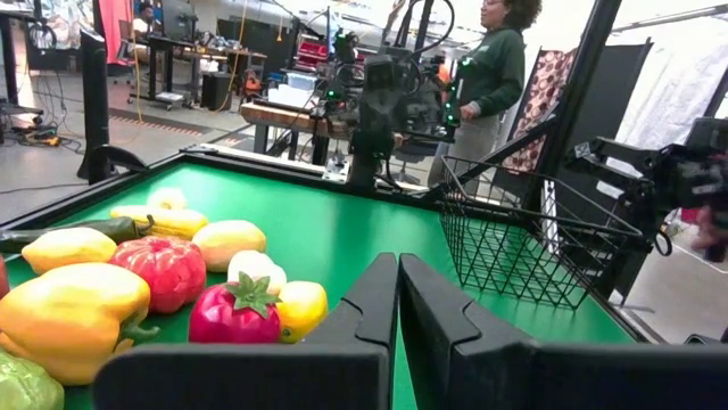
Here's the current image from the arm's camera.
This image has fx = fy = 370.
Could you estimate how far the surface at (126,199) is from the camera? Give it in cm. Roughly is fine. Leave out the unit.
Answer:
54
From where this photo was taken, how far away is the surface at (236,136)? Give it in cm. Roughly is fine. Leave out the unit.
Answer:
439
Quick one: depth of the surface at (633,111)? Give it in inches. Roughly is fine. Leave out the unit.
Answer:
93
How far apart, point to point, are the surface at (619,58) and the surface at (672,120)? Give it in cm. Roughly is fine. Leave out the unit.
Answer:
54
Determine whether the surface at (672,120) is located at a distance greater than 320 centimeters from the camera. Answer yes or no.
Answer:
No
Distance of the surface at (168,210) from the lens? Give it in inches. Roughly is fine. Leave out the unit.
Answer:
18
